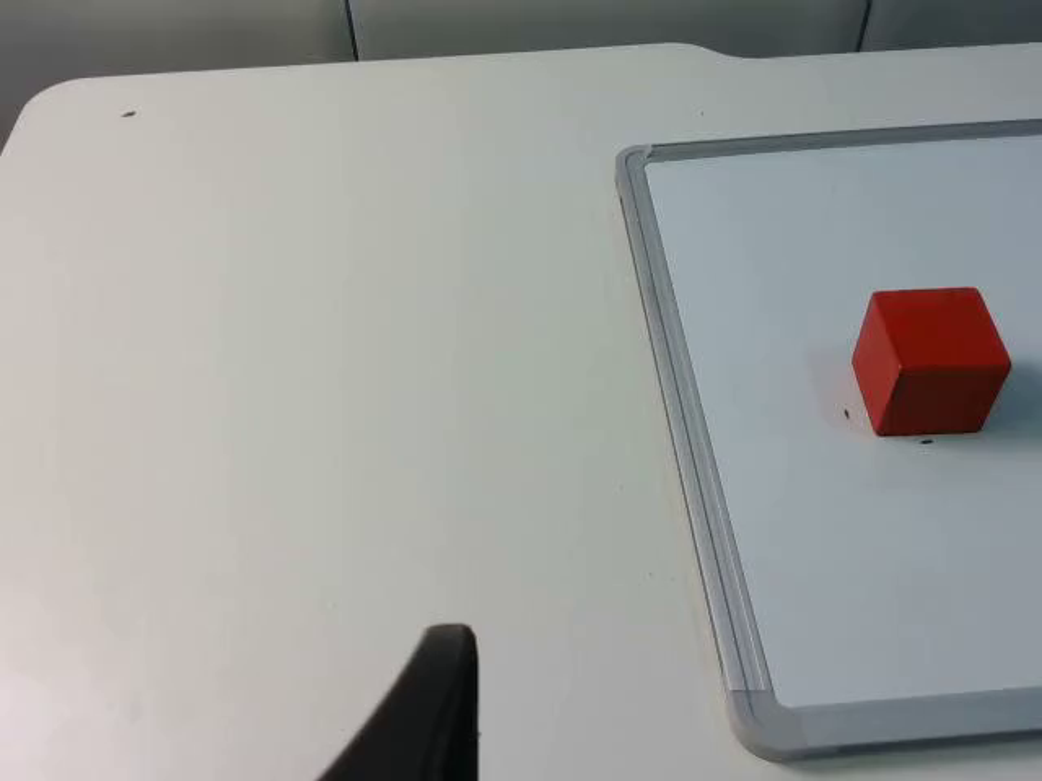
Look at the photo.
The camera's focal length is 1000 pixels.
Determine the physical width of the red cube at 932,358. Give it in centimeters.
I'd estimate 7.2 cm.
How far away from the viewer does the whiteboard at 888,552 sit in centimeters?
I'd say 44.0 cm.
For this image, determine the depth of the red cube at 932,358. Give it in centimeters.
I'd estimate 44.1 cm.
